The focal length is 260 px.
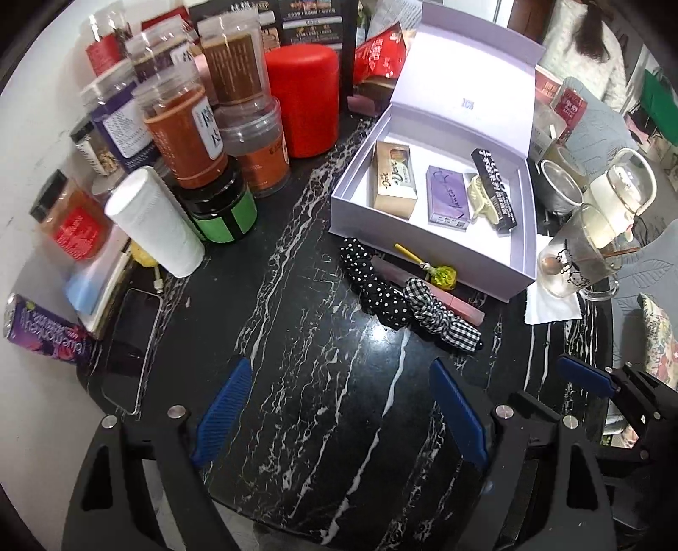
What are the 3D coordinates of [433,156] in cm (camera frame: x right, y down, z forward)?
(14.5, -19.7, 33.9)

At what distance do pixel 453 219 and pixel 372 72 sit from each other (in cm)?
27.6

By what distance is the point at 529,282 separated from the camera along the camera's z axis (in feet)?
0.685

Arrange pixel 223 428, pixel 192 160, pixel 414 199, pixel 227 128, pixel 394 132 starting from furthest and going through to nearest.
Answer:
pixel 394 132 > pixel 414 199 > pixel 227 128 > pixel 192 160 > pixel 223 428

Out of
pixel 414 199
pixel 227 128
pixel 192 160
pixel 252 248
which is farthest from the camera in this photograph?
pixel 252 248

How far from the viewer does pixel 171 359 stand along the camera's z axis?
22.9cm

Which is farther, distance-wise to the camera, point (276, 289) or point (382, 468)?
point (276, 289)

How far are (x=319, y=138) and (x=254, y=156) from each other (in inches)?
4.29

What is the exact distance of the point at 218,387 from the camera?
81mm

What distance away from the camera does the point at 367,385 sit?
22.5 centimetres

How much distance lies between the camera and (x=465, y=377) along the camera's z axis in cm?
22.5

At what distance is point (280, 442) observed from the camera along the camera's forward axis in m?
0.203

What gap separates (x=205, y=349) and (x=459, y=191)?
347 millimetres

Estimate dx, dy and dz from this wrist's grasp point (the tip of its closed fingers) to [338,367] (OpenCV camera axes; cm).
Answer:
(0.1, 3.9, 10.1)

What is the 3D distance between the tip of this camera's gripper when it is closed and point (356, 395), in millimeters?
112

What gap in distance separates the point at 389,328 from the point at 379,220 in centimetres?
10.4

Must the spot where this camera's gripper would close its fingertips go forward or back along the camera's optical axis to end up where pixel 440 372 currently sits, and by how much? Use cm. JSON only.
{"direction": "back", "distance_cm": 3.0}

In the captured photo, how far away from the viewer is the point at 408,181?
0.265m

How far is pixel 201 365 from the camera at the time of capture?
0.750 feet

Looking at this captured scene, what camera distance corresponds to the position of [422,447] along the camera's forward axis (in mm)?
200

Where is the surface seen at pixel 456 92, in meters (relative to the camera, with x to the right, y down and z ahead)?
(0.179, -0.293, 0.281)

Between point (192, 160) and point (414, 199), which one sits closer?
point (192, 160)

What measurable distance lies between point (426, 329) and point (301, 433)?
15.5 centimetres

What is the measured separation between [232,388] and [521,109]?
489 mm

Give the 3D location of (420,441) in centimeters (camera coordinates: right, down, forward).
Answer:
(7.7, 14.3, 20.3)

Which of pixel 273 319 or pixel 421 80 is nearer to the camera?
pixel 273 319

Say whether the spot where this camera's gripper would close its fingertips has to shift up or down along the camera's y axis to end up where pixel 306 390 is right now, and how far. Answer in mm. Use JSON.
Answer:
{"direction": "down", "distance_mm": 59}
